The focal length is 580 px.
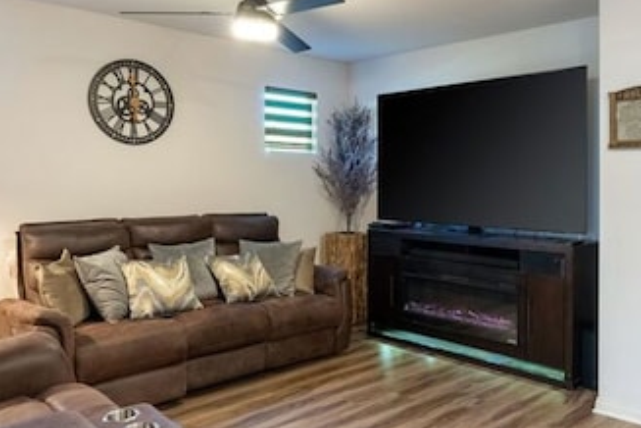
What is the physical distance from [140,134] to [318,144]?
5.78ft

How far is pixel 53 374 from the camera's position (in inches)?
116

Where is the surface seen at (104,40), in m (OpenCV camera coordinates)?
(-1.58, -1.32, 4.59)

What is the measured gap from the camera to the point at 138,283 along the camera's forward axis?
3.99 metres

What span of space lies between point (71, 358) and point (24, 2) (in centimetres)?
244

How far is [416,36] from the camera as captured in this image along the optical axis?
4841 millimetres

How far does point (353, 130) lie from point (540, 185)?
7.43 feet

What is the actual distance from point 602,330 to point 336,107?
3.55m

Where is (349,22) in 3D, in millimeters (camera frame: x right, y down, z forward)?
(242, -1480, 4423)

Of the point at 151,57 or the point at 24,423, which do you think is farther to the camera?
the point at 151,57

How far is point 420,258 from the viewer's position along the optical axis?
4781 millimetres

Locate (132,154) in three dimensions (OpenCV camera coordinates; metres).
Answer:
(-1.43, -0.48, 4.78)

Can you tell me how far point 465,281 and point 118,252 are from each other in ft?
8.19

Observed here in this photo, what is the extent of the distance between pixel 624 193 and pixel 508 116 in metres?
1.14

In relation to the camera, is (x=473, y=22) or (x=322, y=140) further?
(x=322, y=140)

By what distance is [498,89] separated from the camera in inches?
164

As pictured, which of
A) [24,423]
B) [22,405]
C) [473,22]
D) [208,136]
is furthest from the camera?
[208,136]

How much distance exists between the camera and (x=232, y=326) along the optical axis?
4038 millimetres

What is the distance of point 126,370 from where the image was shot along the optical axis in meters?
3.66

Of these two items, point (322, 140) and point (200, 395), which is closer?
point (200, 395)

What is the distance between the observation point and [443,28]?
4.56 metres

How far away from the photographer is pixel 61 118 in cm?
446

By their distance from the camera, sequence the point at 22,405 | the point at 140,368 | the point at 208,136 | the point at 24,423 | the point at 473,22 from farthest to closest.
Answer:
the point at 208,136
the point at 473,22
the point at 140,368
the point at 22,405
the point at 24,423
